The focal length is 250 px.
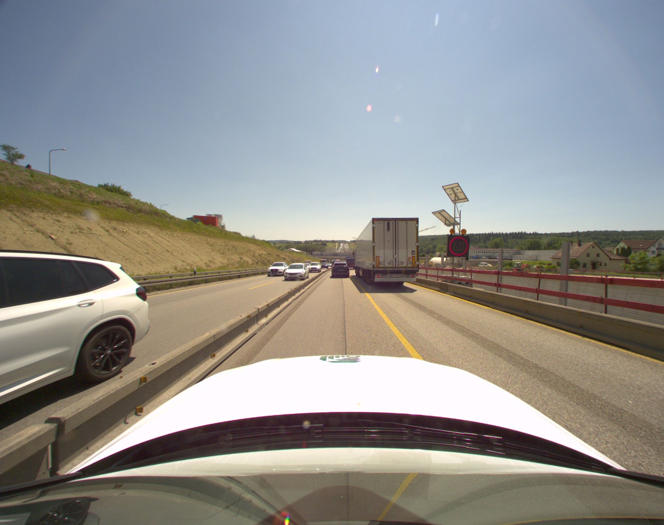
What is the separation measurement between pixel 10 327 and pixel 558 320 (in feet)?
29.3

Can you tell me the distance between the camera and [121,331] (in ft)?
11.5

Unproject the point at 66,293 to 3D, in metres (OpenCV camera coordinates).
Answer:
(-3.15, 0.38, 2.90)

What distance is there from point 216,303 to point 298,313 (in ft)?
12.8

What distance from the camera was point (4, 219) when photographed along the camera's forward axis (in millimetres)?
14083

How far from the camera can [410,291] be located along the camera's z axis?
12794mm

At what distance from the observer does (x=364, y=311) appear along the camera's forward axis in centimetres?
767

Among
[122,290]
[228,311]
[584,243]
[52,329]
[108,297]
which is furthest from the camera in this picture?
[584,243]

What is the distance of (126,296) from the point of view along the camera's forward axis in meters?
3.61

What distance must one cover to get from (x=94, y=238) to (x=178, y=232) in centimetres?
1431

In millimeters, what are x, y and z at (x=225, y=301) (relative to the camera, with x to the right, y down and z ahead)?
(-4507, 1598, 10075)

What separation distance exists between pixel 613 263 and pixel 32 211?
359ft

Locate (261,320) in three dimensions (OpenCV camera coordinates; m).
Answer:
(-1.80, 1.42, 5.98)

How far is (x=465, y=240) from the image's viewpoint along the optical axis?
51.6 feet

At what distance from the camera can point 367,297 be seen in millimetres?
10587

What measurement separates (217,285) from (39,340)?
16.0 metres

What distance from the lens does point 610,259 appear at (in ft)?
223

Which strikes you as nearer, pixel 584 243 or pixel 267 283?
pixel 267 283

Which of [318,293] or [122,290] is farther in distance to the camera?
[318,293]

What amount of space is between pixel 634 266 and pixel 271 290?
64.3 meters

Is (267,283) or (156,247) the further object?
(156,247)

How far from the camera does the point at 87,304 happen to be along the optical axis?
303 cm

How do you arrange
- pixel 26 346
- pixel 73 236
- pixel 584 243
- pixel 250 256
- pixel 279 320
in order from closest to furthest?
pixel 26 346, pixel 279 320, pixel 73 236, pixel 250 256, pixel 584 243
